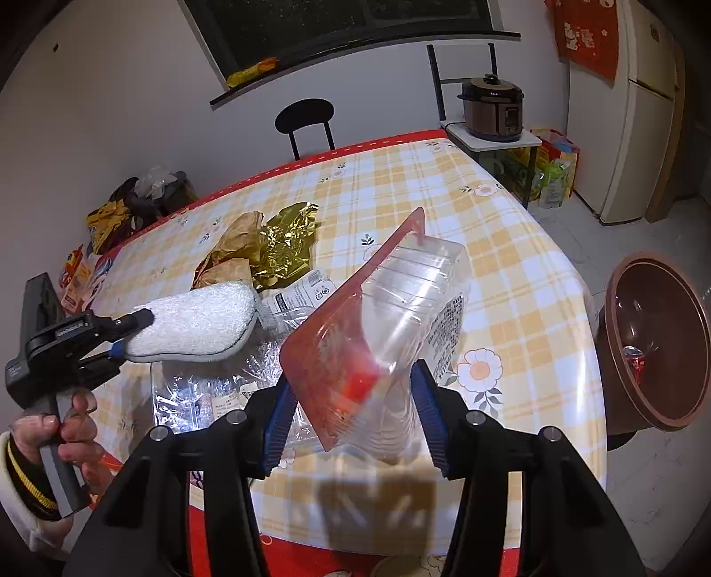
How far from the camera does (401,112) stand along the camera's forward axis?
3.725ft

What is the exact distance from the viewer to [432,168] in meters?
0.39

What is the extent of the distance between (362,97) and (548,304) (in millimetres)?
1294

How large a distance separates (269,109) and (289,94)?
122mm

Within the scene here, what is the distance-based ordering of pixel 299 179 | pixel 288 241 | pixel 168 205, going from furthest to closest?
1. pixel 168 205
2. pixel 299 179
3. pixel 288 241

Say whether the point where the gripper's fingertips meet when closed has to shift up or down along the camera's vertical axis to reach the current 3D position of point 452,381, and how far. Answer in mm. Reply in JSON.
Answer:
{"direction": "down", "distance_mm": 36}

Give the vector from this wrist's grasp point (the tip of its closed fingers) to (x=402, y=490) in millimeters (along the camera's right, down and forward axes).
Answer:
(37, 118, 45)

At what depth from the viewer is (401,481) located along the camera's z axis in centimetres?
17.9

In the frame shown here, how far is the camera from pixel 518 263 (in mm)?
232

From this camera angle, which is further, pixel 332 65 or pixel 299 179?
pixel 332 65

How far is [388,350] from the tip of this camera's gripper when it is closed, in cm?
1.9

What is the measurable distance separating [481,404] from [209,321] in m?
0.23

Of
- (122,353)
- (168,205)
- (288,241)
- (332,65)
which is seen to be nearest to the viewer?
(122,353)

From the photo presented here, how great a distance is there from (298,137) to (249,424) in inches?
55.55

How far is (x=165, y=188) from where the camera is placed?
1.02 meters

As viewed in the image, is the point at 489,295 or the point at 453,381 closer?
the point at 453,381

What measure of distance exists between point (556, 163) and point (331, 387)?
5.074ft

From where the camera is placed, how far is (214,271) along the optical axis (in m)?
0.28

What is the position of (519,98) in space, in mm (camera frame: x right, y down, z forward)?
(670, -796, 737)

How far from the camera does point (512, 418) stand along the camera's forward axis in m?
0.17

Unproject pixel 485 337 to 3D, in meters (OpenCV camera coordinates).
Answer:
(0.116, 0.038, 0.219)

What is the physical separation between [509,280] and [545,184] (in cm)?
133.7

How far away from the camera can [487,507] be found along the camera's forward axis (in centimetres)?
4.2

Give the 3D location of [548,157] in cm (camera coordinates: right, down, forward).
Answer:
(103.8, -73.8, 104.8)

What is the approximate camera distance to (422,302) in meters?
0.15

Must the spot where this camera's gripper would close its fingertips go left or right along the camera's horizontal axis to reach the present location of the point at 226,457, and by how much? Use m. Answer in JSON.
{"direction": "left", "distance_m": 0.036}

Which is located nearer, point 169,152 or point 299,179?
point 299,179
